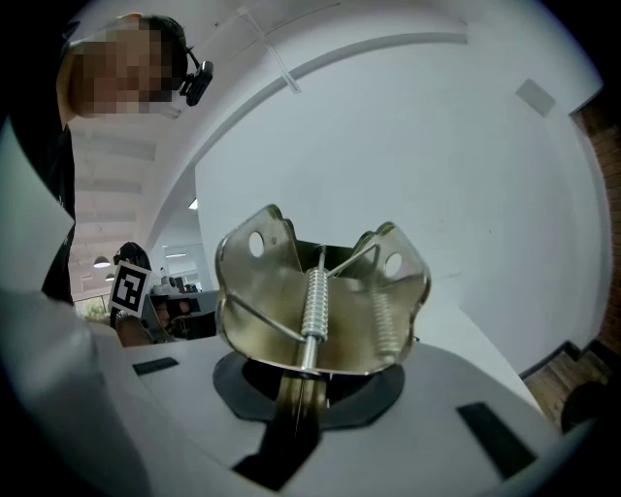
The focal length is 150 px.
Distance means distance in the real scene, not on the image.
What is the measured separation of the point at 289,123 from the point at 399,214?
0.696m

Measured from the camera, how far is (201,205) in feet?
3.214

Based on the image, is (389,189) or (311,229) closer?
(389,189)

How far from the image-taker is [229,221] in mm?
831

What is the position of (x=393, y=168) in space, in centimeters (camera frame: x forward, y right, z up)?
(47.0, 30.5, 28.8)

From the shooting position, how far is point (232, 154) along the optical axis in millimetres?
808

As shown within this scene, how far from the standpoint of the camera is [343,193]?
1.809 ft

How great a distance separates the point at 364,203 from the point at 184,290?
7.973 feet

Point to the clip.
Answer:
(320, 302)

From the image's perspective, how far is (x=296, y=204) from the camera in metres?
0.637

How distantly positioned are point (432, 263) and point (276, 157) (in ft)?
2.738

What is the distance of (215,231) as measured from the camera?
902 mm

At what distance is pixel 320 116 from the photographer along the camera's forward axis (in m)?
0.564

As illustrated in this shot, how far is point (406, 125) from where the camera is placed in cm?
42.8

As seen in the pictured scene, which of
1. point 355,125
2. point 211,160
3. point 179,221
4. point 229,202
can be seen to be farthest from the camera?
point 179,221

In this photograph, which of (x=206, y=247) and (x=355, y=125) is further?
(x=206, y=247)

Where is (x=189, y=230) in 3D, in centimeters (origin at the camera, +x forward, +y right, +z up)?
(380.7, -385.8, 46.5)

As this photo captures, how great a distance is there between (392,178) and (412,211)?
14.3 centimetres
